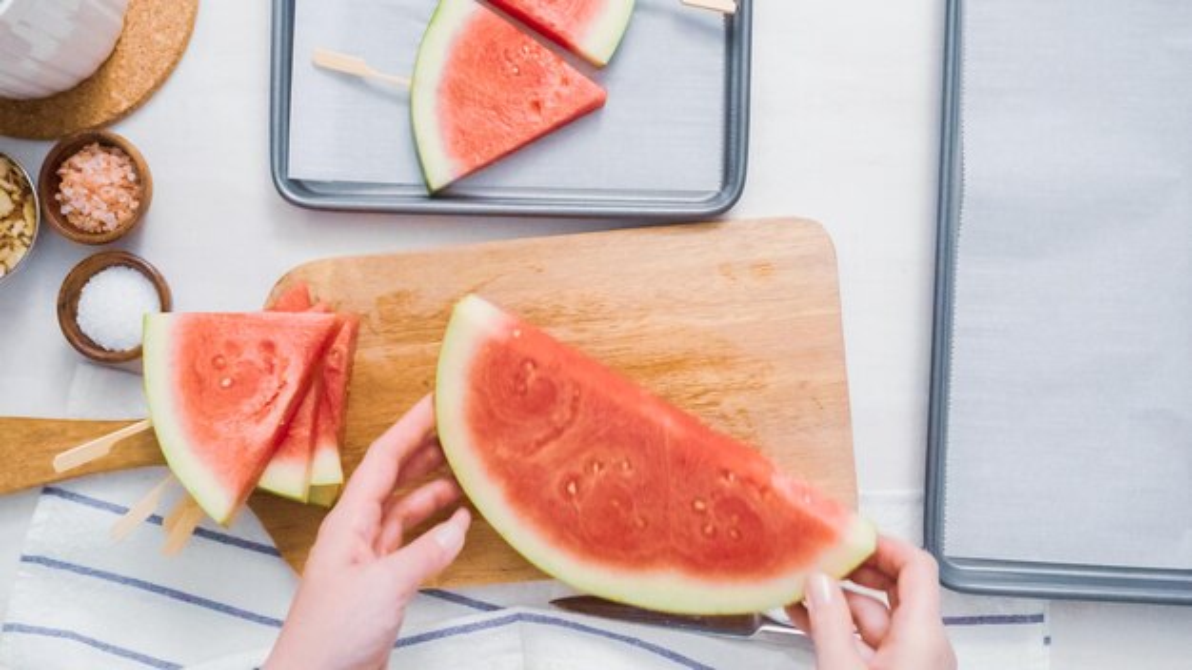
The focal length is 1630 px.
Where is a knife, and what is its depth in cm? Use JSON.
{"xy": [688, 621], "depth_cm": 89.9}
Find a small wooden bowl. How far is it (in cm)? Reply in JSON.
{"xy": [77, 290], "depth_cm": 90.6}
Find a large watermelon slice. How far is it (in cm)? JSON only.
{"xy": [623, 480], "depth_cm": 86.7}
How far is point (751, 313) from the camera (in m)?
0.91
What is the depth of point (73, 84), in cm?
91.8
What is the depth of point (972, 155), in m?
0.91
